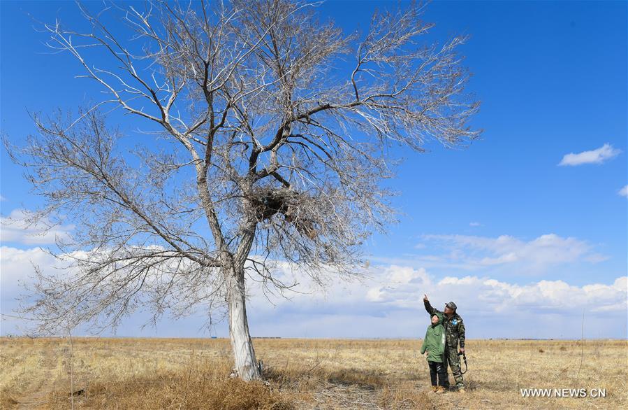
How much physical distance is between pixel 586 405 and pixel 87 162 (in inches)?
440

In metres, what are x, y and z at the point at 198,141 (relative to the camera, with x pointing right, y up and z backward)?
(-2.61, 1.42, -11.45)

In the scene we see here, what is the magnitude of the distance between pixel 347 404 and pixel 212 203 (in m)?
4.71

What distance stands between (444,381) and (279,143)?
6.45 m

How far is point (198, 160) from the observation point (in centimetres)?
1059

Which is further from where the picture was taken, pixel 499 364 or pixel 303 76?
pixel 499 364

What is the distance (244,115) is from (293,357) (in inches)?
595

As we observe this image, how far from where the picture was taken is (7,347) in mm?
31344

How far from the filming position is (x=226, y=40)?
10.4 meters

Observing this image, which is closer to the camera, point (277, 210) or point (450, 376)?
point (277, 210)

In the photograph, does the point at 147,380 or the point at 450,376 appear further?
the point at 450,376

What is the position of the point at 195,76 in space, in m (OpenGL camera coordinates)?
(-2.22, 2.41, -9.56)

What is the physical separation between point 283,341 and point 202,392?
180 feet

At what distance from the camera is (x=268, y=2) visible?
10234mm

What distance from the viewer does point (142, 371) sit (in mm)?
16234

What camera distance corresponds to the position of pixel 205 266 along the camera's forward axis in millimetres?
10297

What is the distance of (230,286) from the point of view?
10219 millimetres

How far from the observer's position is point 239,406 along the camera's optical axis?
8484 millimetres

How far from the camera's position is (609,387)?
42.1ft

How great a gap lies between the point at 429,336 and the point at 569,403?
10.1ft

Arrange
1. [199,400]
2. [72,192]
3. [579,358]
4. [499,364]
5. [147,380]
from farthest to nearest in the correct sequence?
[579,358], [499,364], [147,380], [72,192], [199,400]

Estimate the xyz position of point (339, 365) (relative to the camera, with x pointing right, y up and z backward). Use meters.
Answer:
(0.98, -6.10, -19.33)

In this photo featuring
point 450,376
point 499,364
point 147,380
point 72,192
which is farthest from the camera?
point 499,364
